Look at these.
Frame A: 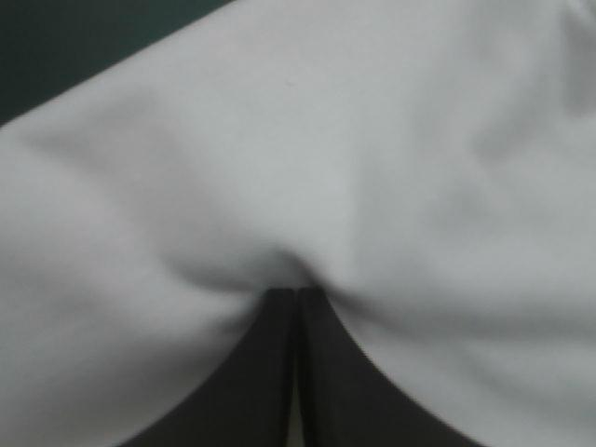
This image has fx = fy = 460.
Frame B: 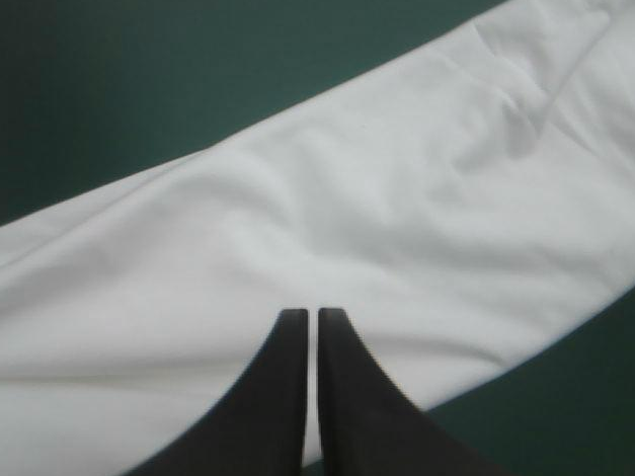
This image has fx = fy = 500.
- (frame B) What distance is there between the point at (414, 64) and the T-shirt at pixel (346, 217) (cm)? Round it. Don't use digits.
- ten centimetres
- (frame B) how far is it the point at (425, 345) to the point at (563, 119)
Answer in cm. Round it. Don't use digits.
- fifteen centimetres
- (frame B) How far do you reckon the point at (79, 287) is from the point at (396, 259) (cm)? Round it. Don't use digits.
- sixteen centimetres
